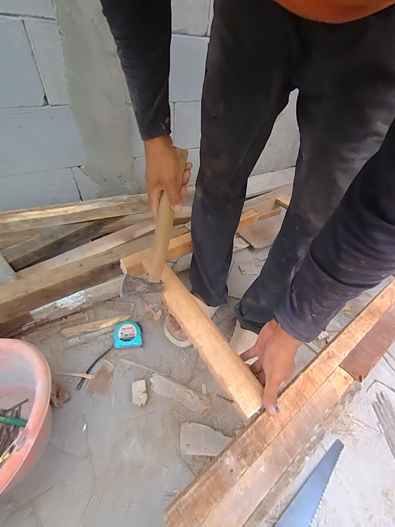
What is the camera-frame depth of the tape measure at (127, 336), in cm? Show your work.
Opposite edges: (113, 334), (142, 334)
Real span across the line of sight ~ 8.6 cm
Apparent span = 142 - 113 = 29 px
Focal length ~ 230 px
Distance from the camera = focal length * real span / apparent span = 230 * 8.6 / 29 = 68.2 cm
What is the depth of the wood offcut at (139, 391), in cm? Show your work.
Opposite edges: (139, 380), (140, 407)
Real span across the line of sight ~ 7.0 cm
Apparent span = sqrt((140 - 139)**2 + (407 - 380)**2) = 27 px
Distance from the camera = focal length * real span / apparent span = 230 * 7.0 / 27 = 59.6 cm
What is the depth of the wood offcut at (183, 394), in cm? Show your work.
Opposite edges: (149, 380), (210, 408)
Real span across the line of sight ~ 17.6 cm
Apparent span = sqrt((210 - 149)**2 + (408 - 380)**2) = 67 px
Distance from the camera = focal length * real span / apparent span = 230 * 17.6 / 67 = 60.4 cm
